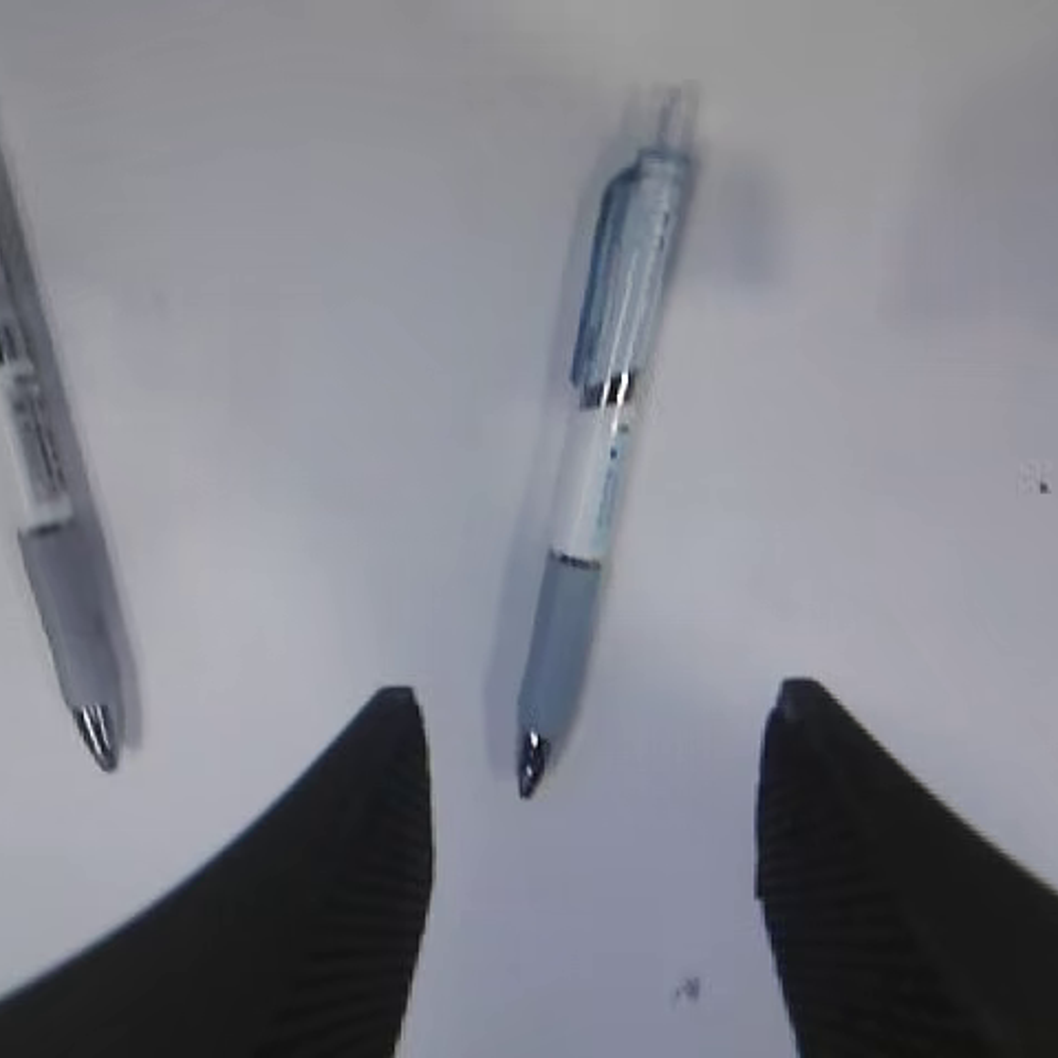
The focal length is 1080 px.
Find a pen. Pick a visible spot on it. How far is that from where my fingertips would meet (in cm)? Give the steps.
Where the fingertips would meet: at (586, 713), depth ≈ 12.1 cm
Pen: at (644, 199), depth ≈ 21.8 cm
Ahead = object depth - fingertip depth = 21.8 - 12.1 = 9.7 cm
Right of the fingertips ≈ 1.1 cm
Down from the fingertips ≈ -8.3 cm
Straight-line distance = √(ahead² + right² + down²) = √(9.7² + 1.1² + (-8.3)²) = 12.8 cm
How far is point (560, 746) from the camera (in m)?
0.247
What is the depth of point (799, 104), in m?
0.222
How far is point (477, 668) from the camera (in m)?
0.244
